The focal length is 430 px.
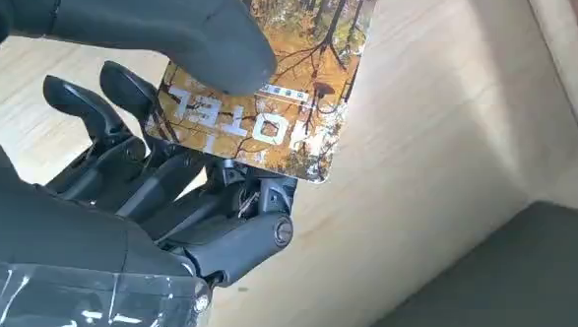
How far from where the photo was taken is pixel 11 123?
0.255 m

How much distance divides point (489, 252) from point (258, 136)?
12.46 inches

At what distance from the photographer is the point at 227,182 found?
0.136 m

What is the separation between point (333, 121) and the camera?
12.3cm

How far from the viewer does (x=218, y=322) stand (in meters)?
0.360

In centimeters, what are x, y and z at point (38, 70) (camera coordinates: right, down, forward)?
(-15.5, -5.8, 25.0)

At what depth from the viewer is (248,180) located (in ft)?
0.444

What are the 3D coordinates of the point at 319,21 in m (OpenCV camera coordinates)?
(0.009, -0.042, 0.123)

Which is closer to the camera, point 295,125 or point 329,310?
point 295,125

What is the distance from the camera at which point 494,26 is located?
33.3cm

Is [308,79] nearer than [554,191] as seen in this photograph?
Yes

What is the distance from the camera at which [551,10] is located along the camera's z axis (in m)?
0.343

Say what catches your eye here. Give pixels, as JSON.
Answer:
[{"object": "hotel key card", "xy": [279, 47]}]

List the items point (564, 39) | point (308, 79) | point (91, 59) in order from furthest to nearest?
1. point (564, 39)
2. point (91, 59)
3. point (308, 79)

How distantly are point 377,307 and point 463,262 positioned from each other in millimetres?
85

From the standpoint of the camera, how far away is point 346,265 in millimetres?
372

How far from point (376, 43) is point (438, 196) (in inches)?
5.76

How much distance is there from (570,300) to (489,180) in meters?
0.127
